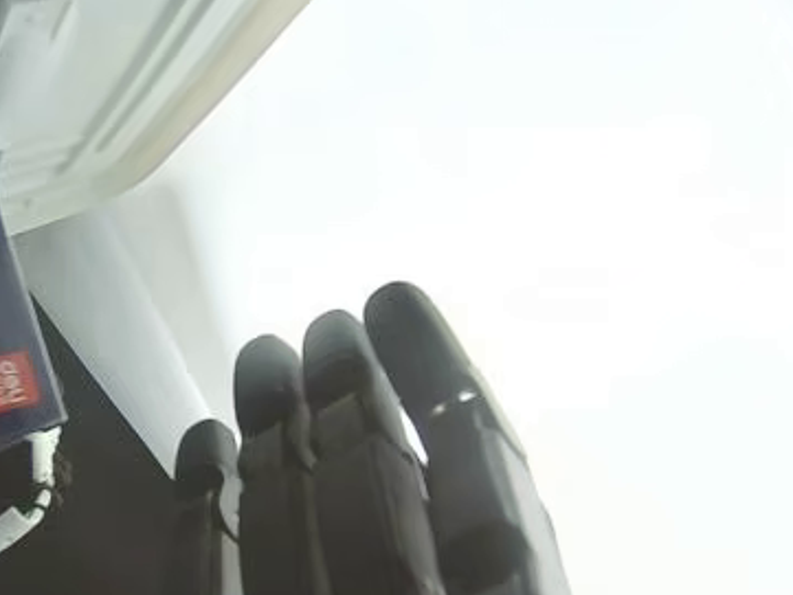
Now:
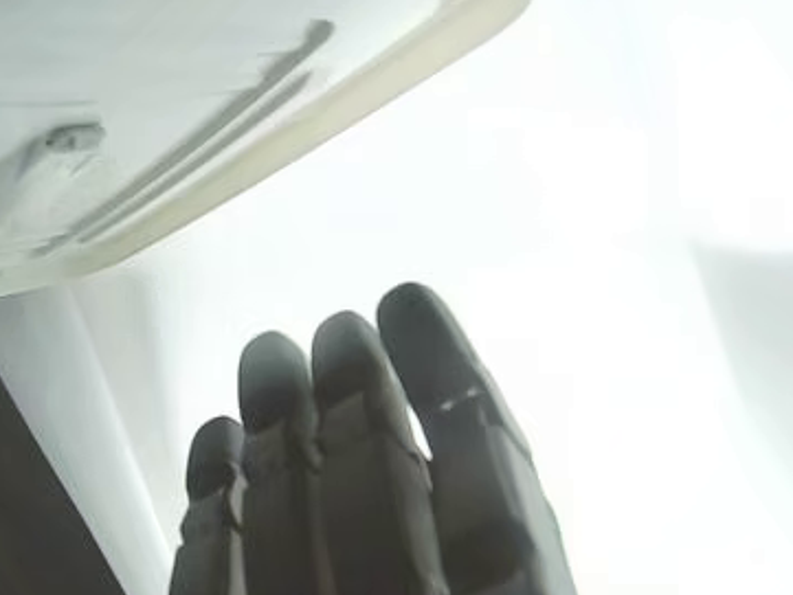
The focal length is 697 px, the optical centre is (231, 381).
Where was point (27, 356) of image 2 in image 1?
[70, 286]
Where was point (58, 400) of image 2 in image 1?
[107, 328]
